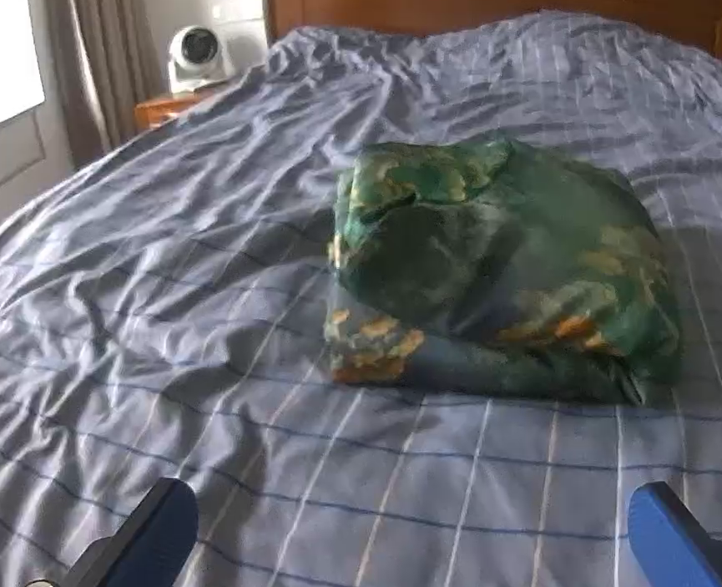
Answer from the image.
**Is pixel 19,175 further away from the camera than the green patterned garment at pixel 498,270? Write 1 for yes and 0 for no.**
1

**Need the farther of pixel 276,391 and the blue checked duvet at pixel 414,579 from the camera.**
pixel 276,391

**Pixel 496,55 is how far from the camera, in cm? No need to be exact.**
135

